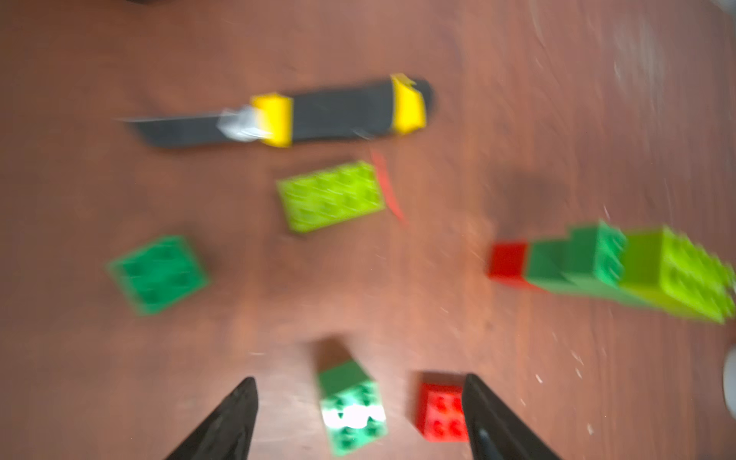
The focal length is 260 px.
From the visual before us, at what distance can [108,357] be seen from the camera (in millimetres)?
147

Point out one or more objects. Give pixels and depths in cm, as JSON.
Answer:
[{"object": "green square", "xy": [352, 406], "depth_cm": 15.1}]

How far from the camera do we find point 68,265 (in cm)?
14.4

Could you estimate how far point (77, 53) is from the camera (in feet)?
0.497

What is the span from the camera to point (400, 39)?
226mm

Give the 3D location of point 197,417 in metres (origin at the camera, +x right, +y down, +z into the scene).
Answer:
(-0.102, 0.104, 0.159)

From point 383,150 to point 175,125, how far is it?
0.471 feet

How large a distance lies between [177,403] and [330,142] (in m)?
0.189

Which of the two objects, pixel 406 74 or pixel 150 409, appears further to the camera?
pixel 406 74

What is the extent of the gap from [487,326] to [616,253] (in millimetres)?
115

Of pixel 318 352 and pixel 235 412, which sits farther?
pixel 318 352

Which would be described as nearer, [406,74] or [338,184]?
[338,184]

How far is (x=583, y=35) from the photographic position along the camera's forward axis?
31.0cm

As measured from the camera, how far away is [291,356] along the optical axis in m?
0.179

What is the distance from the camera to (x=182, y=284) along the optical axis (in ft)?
0.475

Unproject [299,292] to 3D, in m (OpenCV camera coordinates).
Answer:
(-0.045, 0.037, 0.184)

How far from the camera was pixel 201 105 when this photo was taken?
6.72 inches

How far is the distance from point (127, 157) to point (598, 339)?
446 millimetres
